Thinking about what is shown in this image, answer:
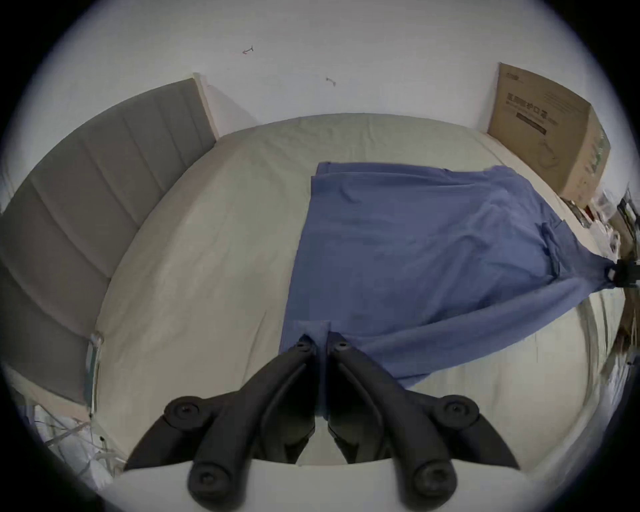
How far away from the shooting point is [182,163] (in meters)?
0.51

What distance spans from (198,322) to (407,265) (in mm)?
261

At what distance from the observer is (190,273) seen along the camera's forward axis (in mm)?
240

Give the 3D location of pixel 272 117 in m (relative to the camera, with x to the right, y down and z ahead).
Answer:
(-0.229, -0.665, 0.725)

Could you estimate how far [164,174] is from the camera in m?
0.43

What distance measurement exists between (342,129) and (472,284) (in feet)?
1.91

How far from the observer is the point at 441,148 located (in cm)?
42.4

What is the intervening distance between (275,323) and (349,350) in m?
0.13

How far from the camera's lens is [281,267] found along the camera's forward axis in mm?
232

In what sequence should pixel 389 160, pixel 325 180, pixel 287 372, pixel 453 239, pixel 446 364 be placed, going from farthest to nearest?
1. pixel 389 160
2. pixel 325 180
3. pixel 453 239
4. pixel 446 364
5. pixel 287 372

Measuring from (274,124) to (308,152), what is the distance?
0.43 metres

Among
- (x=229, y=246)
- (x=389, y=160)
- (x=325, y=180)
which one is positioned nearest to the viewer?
(x=229, y=246)

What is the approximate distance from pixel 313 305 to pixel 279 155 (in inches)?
16.27

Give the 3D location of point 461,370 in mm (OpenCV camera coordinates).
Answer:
(144, 116, 135)

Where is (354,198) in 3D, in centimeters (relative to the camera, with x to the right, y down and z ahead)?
(5.4, -9.2, 28.9)

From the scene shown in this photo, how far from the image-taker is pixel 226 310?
0.664ft

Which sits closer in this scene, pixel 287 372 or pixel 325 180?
pixel 287 372

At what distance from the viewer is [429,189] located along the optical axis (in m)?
0.29

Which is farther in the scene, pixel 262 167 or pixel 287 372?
pixel 262 167

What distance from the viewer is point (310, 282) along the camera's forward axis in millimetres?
212

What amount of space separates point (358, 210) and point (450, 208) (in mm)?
157

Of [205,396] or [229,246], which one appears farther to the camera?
[229,246]

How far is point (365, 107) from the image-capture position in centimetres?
68.8
